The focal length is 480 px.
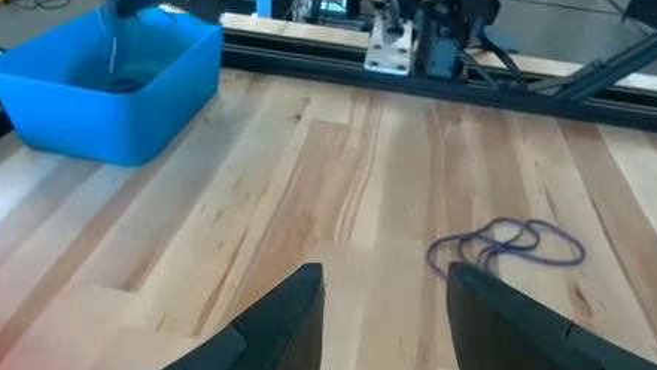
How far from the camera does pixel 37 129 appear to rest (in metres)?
0.383

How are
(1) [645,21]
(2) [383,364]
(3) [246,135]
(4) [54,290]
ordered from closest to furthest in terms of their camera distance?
(2) [383,364] < (4) [54,290] < (3) [246,135] < (1) [645,21]

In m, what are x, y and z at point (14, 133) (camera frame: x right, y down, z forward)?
(-0.266, -0.043, 0.417)

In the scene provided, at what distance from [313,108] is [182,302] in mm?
267

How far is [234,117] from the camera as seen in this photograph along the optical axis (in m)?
0.470

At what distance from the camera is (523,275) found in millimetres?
322

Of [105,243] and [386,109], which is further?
[386,109]

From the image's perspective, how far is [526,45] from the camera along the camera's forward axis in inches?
121.05

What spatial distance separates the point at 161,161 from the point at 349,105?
0.201 metres

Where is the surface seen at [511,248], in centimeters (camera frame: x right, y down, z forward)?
(13.3, 4.6, 34.4)

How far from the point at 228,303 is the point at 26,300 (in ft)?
0.374

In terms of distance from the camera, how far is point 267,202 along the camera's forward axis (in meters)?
0.368

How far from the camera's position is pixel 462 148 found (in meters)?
0.455

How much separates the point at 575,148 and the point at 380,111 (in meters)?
0.199

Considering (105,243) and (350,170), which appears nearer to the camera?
(105,243)

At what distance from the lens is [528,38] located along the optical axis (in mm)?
3192

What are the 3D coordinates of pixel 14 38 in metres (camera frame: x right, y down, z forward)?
(-1.750, -0.817, 2.766)

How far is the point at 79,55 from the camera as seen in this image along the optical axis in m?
0.468

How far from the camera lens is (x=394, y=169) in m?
0.418

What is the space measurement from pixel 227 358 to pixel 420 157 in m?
0.387

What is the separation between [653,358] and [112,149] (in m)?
0.396

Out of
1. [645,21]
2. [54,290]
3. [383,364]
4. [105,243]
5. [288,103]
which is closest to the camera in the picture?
[383,364]

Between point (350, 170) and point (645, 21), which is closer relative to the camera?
point (350, 170)
